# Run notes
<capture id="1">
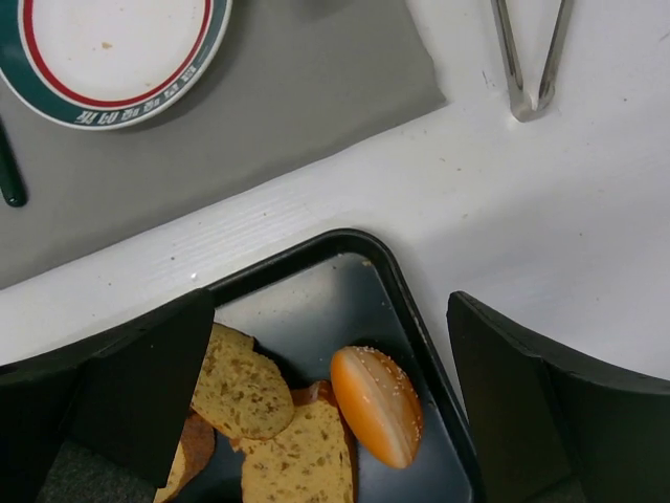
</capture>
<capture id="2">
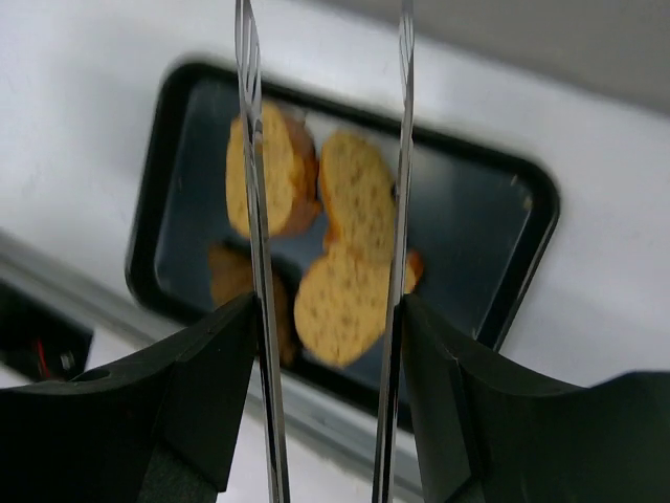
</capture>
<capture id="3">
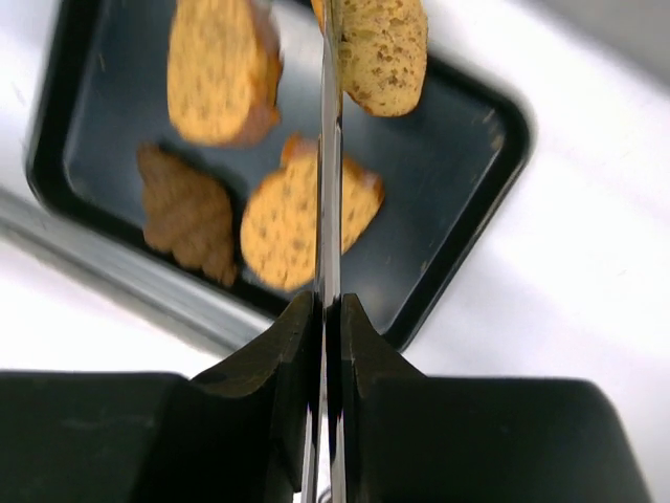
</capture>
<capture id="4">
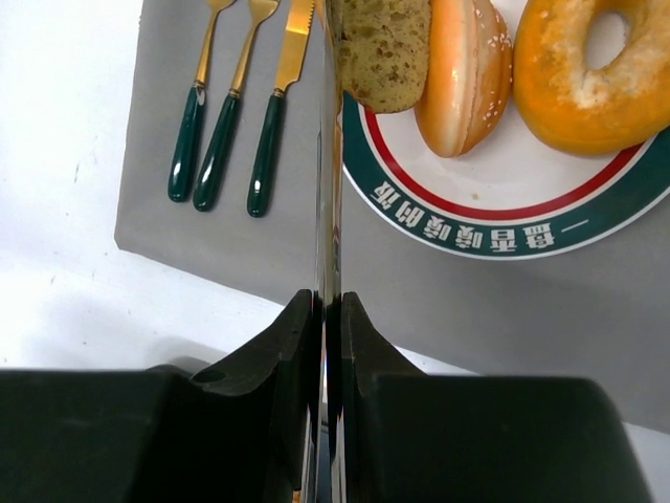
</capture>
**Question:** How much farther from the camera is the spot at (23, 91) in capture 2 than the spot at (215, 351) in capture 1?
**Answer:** 13.7cm

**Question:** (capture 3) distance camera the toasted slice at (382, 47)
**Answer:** 17.2cm

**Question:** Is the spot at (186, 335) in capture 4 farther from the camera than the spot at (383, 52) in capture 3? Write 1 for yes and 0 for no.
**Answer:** 1

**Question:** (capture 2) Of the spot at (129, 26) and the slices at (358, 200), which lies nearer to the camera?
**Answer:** the slices at (358, 200)

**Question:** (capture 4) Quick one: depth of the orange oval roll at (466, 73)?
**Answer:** 18.1cm

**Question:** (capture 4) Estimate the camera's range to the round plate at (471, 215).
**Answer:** 23.3cm

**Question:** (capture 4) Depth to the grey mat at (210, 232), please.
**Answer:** 30.0cm

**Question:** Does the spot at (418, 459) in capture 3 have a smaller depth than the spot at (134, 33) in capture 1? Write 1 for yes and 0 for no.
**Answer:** 1

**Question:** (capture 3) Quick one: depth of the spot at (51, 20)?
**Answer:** 30.8cm

